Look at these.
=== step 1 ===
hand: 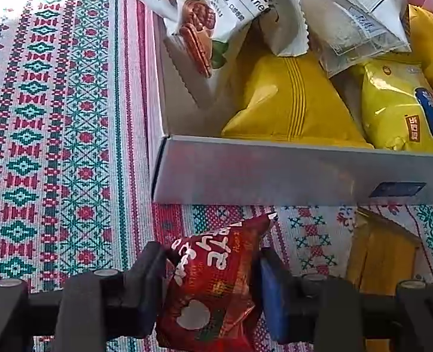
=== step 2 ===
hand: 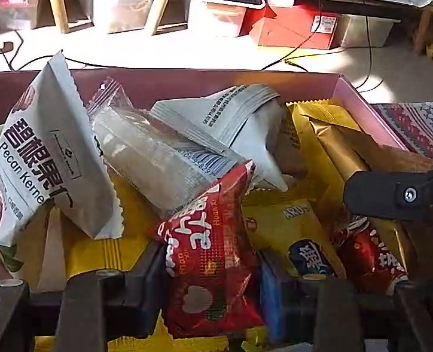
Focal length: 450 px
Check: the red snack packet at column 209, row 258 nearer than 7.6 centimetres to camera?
Nope
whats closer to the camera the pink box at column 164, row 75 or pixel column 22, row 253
Pixel column 22, row 253
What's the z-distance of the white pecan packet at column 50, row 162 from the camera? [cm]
Roughly 14.7 centimetres
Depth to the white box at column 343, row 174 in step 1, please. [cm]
Roughly 19.3 centimetres
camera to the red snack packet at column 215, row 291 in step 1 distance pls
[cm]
Roughly 12.4 centimetres
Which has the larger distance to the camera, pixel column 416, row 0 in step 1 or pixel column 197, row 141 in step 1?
Pixel column 416, row 0 in step 1
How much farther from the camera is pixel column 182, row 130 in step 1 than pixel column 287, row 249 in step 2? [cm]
4.5 centimetres
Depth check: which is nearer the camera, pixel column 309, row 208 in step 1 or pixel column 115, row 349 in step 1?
Pixel column 115, row 349 in step 1
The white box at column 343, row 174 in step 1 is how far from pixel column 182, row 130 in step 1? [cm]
Roughly 8.1 centimetres
